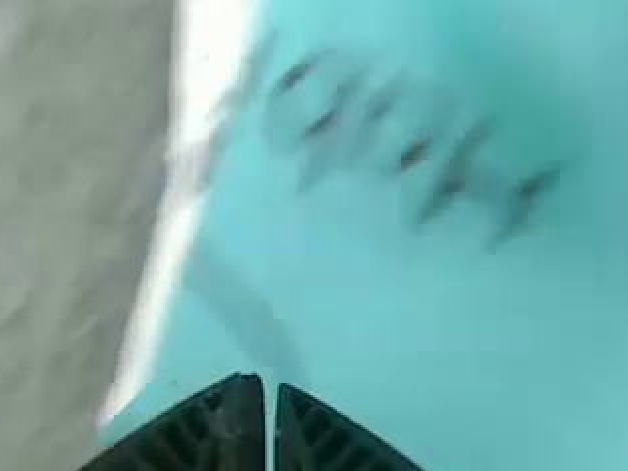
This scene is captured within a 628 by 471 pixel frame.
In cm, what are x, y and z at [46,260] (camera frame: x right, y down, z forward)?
(-5.8, 0.5, 19.6)

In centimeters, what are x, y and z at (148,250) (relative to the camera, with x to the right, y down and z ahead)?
(-3.6, 0.3, 19.7)

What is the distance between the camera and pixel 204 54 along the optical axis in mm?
155

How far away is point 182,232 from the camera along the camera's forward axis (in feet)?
0.544

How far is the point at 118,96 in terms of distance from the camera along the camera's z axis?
0.184m

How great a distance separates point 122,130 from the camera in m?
0.186

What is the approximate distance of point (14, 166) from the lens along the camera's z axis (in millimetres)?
189

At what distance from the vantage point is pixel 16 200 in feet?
0.628

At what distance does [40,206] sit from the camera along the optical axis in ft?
0.629

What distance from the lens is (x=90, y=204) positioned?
0.192 meters

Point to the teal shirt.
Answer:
[625, 176]
